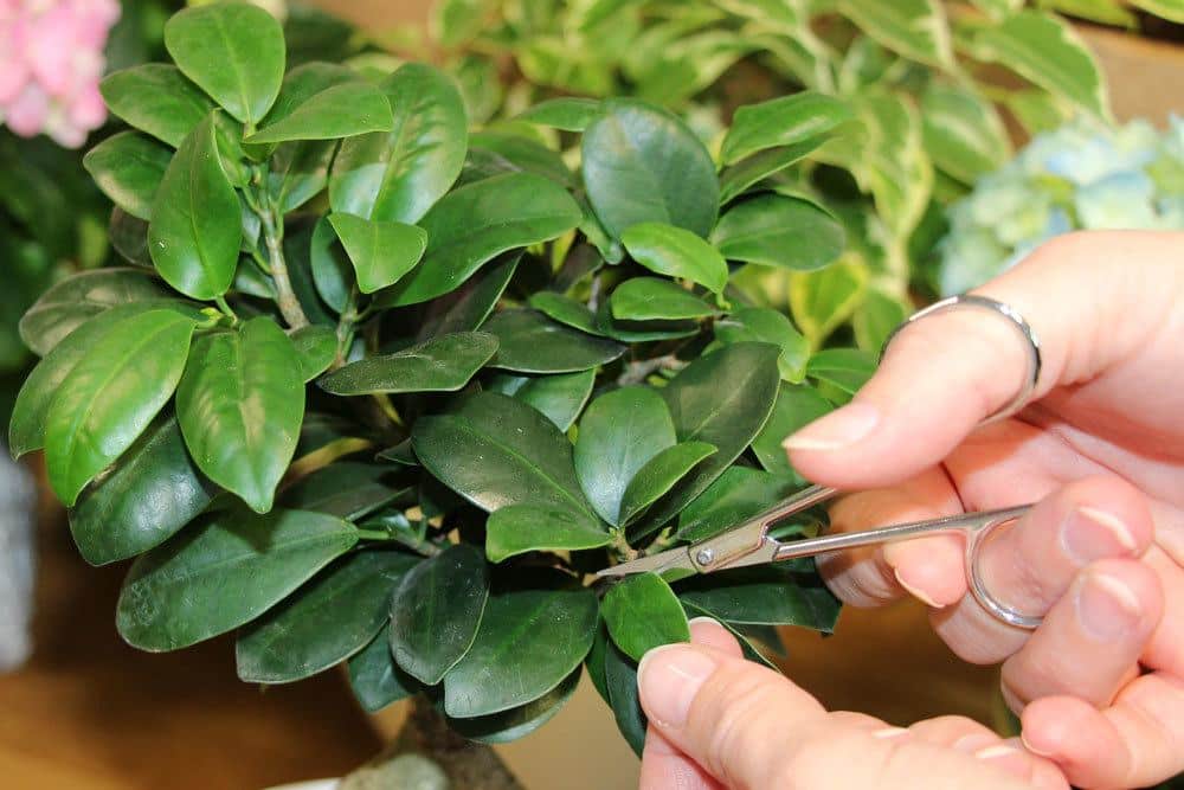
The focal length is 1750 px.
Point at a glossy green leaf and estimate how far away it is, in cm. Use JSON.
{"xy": [224, 575], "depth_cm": 34.4}
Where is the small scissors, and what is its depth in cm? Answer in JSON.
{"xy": [774, 550], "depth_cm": 35.4}
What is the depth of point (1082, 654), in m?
0.35
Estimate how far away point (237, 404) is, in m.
0.31
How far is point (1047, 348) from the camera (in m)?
0.34
